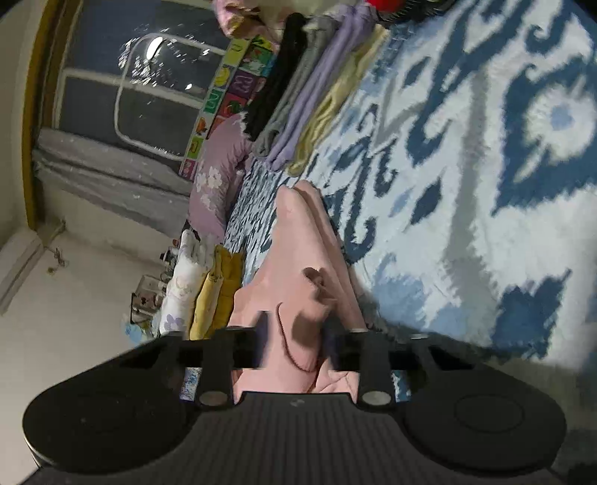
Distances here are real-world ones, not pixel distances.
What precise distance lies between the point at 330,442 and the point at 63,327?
91.98 inches

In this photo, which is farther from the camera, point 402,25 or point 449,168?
point 402,25

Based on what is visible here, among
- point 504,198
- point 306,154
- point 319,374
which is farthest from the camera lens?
point 306,154

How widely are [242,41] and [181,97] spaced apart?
539 millimetres

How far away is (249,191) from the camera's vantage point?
1031 mm

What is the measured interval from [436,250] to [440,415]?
0.098 m

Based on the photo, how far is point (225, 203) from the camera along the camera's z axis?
1313 millimetres

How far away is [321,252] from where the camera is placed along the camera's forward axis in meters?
0.211

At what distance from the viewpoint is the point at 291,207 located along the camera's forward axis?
30.1cm

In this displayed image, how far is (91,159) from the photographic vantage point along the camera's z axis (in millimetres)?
1575

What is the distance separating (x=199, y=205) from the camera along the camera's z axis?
4.481ft

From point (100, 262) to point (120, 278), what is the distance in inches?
10.48

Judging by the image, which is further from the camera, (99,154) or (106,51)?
(99,154)

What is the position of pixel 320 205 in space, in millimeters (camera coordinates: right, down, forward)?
(25, -50, 283)

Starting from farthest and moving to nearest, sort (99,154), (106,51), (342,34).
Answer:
(99,154), (106,51), (342,34)

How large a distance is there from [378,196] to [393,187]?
0.017m

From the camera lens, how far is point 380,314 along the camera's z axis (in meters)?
0.154

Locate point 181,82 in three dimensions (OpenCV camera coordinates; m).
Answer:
(-0.725, -1.082, 1.408)

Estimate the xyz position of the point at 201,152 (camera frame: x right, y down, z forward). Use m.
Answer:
(-0.628, -0.677, 1.690)

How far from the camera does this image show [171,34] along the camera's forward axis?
1177mm

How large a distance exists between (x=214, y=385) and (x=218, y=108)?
5.876ft

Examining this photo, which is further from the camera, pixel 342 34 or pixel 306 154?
pixel 306 154

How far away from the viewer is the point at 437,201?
0.135 meters
